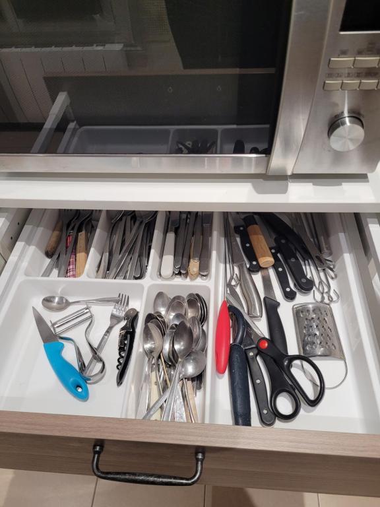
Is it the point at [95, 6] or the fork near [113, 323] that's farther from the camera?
the fork near [113, 323]

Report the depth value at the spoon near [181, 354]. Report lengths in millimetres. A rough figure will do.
772 mm

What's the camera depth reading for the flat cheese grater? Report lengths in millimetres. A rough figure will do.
793 mm

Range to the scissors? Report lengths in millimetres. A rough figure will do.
757 mm

